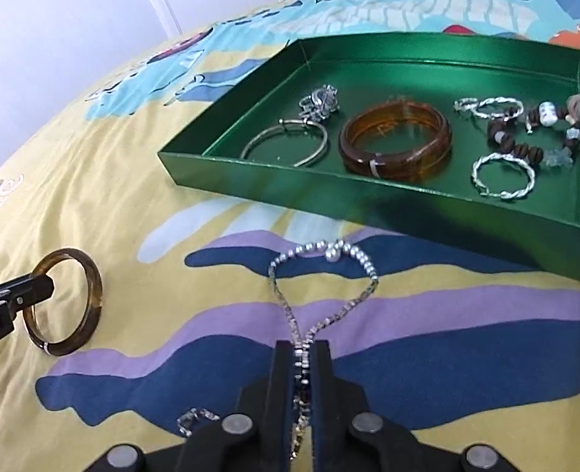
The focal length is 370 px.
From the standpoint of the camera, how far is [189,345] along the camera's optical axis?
175 millimetres

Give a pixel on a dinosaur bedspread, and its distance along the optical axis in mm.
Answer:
(77,183), 391 mm

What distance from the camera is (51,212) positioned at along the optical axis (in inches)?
14.52

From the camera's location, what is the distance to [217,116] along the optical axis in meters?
0.32

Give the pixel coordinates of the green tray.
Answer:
(574, 232)

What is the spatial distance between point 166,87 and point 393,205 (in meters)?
0.48

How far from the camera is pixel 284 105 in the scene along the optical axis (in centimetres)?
33.6

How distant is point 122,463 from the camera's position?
6.2cm

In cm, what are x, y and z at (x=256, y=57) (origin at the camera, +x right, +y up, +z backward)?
(-4.9, 25.2, -48.1)

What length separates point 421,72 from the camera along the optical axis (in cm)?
30.5

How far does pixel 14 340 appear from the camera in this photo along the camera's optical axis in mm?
248

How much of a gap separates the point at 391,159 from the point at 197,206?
0.14m

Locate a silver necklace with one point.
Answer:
[336, 251]

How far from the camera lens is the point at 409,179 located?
0.699ft

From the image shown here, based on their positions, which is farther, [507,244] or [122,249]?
[122,249]

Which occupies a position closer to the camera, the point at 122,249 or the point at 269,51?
the point at 122,249

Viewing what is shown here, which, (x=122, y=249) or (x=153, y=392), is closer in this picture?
(x=153, y=392)

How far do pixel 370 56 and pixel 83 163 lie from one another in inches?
14.72

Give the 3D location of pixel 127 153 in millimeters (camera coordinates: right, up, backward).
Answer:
(-186, 95, -389)

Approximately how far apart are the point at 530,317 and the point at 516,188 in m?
0.08
